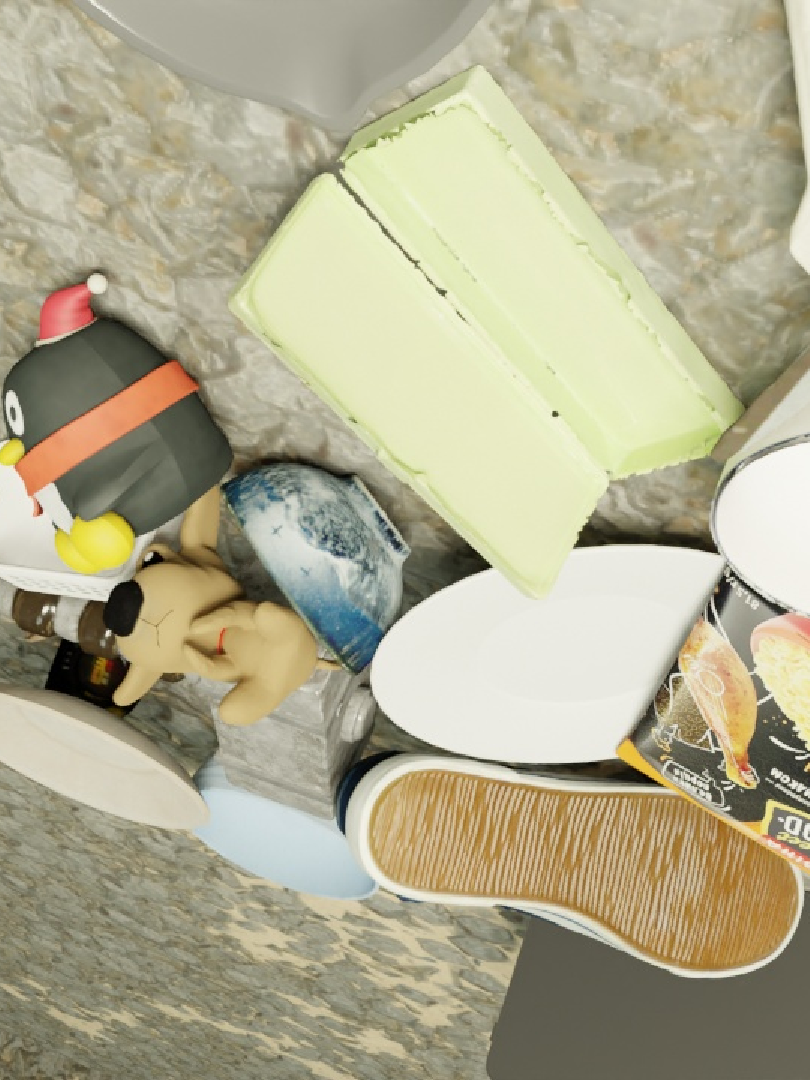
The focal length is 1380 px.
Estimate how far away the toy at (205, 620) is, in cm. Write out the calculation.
Opposite edges: (186, 511), (300, 687)
True size ≈ 10.4 cm
Size in pixels = sqrt((300 - 186)^2 + (687 - 511)^2) = 210 px
Depth = focal length * true size / size in pixels = 1380 * 10.4 / 210 = 68.3 cm
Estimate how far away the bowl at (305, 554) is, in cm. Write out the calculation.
Opposite edges: (235, 477), (367, 666)
True size ≈ 11.3 cm
Size in pixels = sqrt((367 - 235)^2 + (666 - 477)^2) = 231 px
Depth = focal length * true size / size in pixels = 1380 * 11.3 / 231 = 67.5 cm
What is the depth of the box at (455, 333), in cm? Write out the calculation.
Opposite edges: (360, 131), (656, 471)
True size ≈ 17.4 cm
Size in pixels = sqrt((656 - 360)^2 + (471 - 131)^2) = 451 px
Depth = focal length * true size / size in pixels = 1380 * 17.4 / 451 = 53.2 cm
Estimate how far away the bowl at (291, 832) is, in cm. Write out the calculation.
Opposite edges: (204, 800), (376, 885)
True size ≈ 13.4 cm
Size in pixels = sqrt((376 - 204)^2 + (885 - 800)^2) = 192 px
Depth = focal length * true size / size in pixels = 1380 * 13.4 / 192 = 96.3 cm
